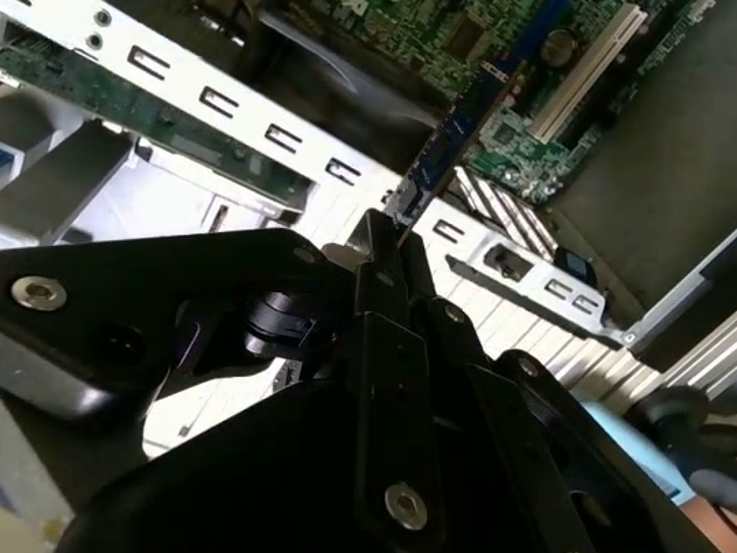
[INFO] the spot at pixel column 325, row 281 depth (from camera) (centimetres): 10.7
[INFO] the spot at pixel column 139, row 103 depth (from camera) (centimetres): 27.3
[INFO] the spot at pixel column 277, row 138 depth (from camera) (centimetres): 17.0
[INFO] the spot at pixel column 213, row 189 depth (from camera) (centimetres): 27.6
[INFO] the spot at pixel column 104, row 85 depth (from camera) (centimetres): 26.7
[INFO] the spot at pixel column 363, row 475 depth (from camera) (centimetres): 6.5
